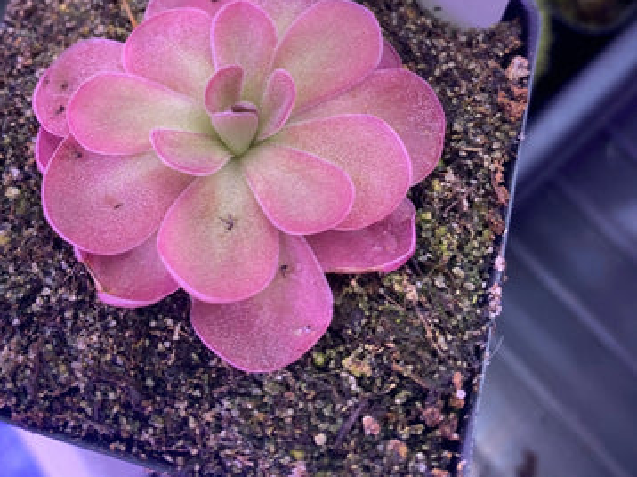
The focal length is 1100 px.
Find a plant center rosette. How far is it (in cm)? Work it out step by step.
Position in the image: (237, 155)
Edges: (45, 194), (443, 116)
Apparent span = √((443 - 45)² + (194 - 116)²) = 406 px
Real span ≈ 5.2 cm
Distance from the camera = focal length × real span / apparent span = 1100 × 5.2 / 406 = 14.1 cm
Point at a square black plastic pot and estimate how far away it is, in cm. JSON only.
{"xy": [91, 356], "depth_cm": 13.9}
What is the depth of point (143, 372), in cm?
13.9
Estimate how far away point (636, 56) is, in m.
0.179
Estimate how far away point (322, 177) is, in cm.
13.6
